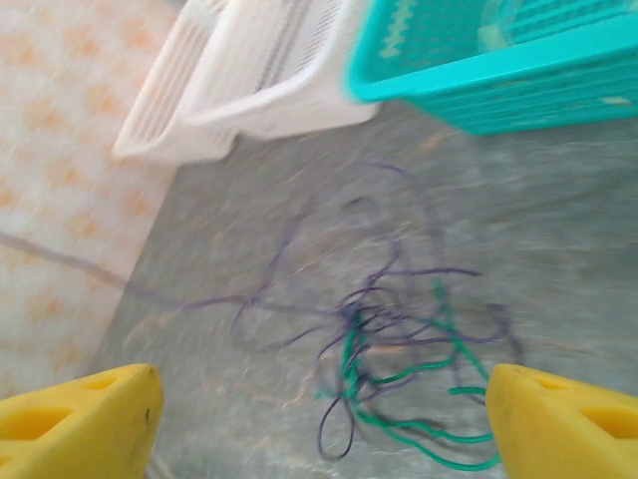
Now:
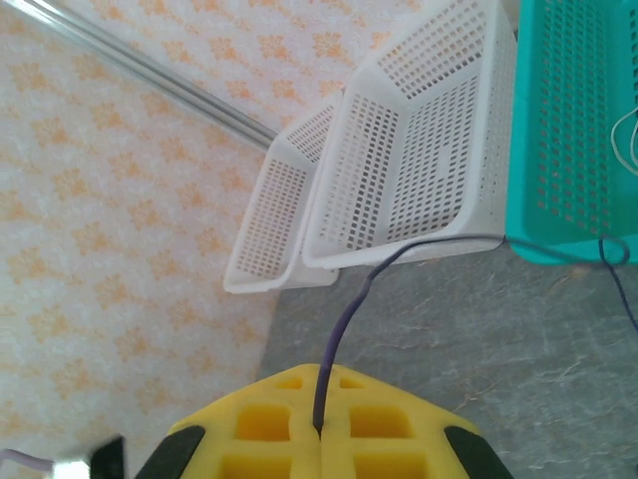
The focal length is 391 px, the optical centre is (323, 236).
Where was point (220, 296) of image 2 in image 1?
[112, 162]
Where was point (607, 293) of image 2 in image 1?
[444, 165]
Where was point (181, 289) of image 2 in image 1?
[64, 145]
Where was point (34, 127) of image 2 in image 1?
out of view
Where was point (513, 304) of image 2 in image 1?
[368, 176]
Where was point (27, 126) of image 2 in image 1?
out of view
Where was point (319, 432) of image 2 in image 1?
on the gripper
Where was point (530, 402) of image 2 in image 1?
[356, 263]
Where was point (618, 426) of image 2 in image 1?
[415, 281]
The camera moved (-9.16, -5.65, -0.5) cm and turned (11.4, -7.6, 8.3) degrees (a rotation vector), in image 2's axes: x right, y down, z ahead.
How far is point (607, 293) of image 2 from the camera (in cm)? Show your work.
Match in image 1: (444, 165)
Lens distortion: small
With the camera's turn undone = (444, 165) rotated by (-11.4, 7.6, -8.3) degrees = (494, 221)
Parallax in x = 494 - 607 = -113 px
Pixels from centre = 494 - 323 = 171 px
Depth = (focal length · move right - pixels from centre · move ahead) / parallax = (391 · (-9.16) - 171 · (-0.5)) / (-113) = (-3581.56 - (-85.5)) / (-113) = -3496.06 / (-113) = 30.9 cm
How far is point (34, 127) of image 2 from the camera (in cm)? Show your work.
Match in image 1: out of view, so can't triangulate
Depth by eye ≈ 62.3 cm
